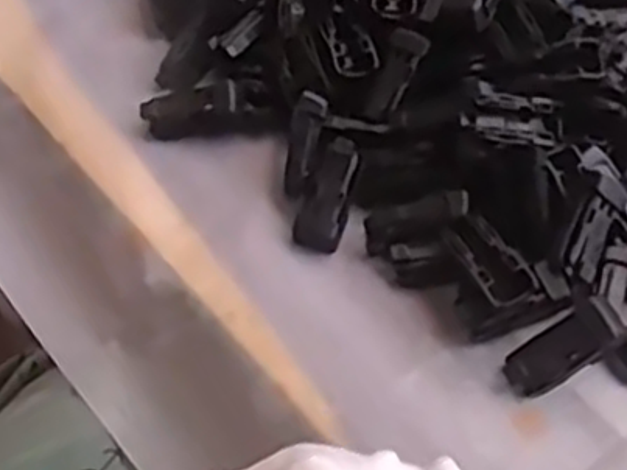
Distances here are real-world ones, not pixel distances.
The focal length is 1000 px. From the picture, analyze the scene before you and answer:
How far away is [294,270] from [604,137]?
0.152 m

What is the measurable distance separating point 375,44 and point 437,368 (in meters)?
0.159

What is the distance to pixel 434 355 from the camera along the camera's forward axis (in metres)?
0.414

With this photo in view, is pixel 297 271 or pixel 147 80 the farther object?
pixel 147 80

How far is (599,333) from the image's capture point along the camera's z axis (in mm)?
390

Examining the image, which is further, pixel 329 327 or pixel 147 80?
pixel 147 80

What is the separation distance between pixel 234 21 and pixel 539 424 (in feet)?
0.805

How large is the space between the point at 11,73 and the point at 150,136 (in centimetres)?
8.5

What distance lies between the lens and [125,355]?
44.4 cm

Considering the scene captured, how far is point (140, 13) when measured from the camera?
52.4cm

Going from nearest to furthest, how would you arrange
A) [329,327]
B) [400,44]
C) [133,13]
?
[329,327], [400,44], [133,13]

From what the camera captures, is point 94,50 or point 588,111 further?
point 94,50

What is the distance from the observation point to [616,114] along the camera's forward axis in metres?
0.444

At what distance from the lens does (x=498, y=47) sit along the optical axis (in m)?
0.453

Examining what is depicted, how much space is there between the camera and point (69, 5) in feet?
1.740

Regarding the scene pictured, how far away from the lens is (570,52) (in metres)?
0.434

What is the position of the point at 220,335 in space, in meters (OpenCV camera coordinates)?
(-0.039, 0.042, 0.420)

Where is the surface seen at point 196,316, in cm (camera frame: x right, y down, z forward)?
(-5.0, 3.5, 42.6)

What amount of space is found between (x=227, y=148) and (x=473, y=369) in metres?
0.158

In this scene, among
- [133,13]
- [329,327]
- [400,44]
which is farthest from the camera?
[133,13]

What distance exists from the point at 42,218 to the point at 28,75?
77 millimetres

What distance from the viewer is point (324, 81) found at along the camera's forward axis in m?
0.466

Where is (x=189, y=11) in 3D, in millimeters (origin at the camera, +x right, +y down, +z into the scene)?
(-63, -113, 502)
